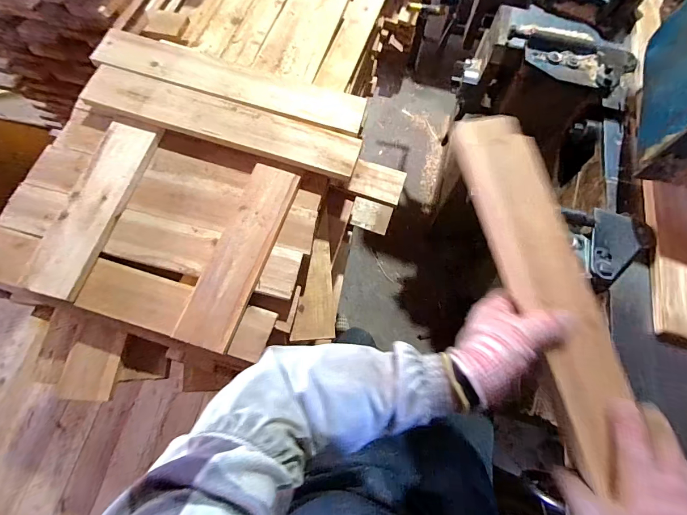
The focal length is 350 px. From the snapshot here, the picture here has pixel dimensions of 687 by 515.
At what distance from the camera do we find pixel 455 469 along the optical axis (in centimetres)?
62.1

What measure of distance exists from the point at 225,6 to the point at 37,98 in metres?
0.64

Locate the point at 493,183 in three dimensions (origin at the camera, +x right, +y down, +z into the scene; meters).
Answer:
(0.181, -0.089, 0.421)

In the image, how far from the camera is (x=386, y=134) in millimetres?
1772

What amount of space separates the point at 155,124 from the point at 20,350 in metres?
0.89

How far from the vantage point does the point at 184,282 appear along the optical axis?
0.58m

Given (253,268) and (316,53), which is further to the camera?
(316,53)

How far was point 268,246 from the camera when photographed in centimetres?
58.7

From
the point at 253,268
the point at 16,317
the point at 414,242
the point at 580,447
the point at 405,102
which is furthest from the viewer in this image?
the point at 405,102

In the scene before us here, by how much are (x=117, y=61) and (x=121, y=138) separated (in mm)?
147

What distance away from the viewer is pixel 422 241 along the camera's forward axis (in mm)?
1466

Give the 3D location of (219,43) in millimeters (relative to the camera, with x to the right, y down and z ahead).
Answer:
(-323, -557, 912)

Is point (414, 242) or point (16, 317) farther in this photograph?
point (414, 242)

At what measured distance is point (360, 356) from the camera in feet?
1.22

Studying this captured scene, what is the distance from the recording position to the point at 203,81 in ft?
2.10

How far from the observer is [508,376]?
35.1cm

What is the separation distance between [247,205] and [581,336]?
508mm

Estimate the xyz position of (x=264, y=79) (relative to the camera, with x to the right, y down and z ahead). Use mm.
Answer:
(-149, -332, 653)

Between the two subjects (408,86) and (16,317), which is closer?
(16,317)

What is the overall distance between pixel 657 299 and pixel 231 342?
641 mm

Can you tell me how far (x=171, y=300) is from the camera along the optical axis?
55.8cm

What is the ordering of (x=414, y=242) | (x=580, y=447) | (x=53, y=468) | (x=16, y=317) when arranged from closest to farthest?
(x=580, y=447) → (x=53, y=468) → (x=16, y=317) → (x=414, y=242)

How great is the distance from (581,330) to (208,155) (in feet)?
2.02
